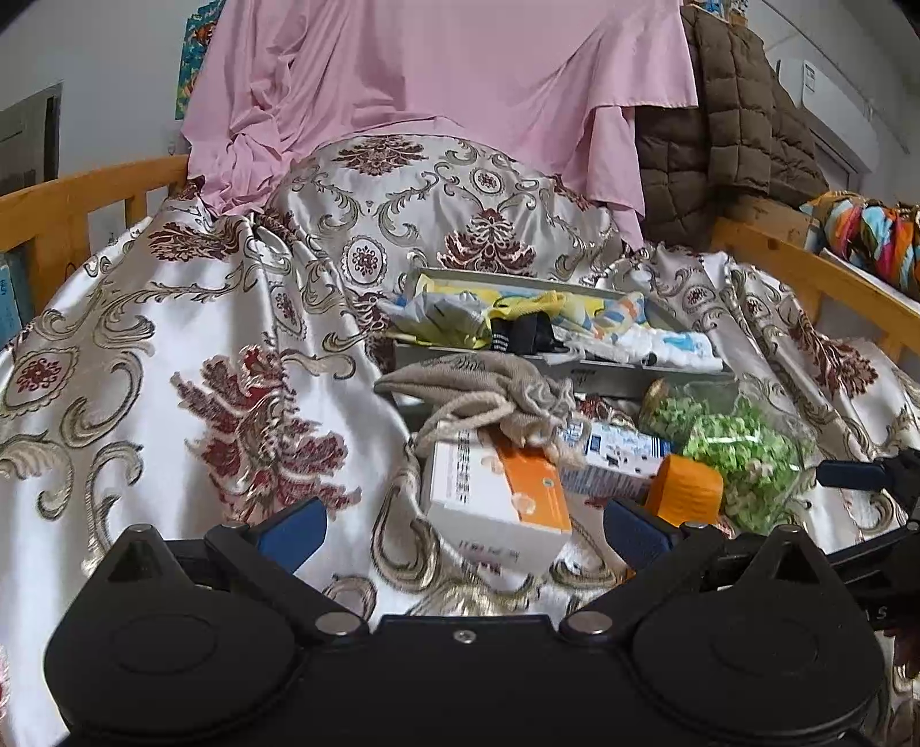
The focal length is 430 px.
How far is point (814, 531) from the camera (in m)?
0.250
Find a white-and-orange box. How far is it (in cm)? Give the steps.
Location: (493, 499)
Endpoints: (425, 468), (570, 534)
Apparent size = sqrt((570 - 425)**2 + (534 - 468)**2) = 159 px
Physical size ~ 8.1 cm
Depth = focal length * physical size / apparent size = 430 * 8.1 / 159 = 21.9 cm
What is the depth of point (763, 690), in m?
0.036
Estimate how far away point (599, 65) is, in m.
0.737
